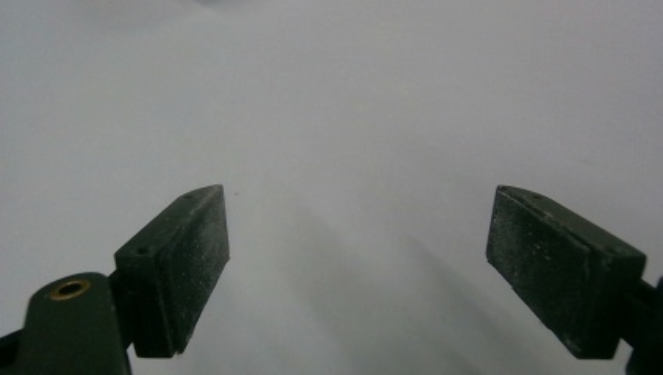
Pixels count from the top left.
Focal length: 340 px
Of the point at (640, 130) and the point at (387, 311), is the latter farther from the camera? Nope.
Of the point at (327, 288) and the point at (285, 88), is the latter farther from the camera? Yep.
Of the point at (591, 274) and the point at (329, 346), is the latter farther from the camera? Yep.
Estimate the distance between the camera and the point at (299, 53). ~0.205 m.
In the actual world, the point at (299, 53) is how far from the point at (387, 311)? ~0.157 m.
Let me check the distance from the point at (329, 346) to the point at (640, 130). ~0.158 m.
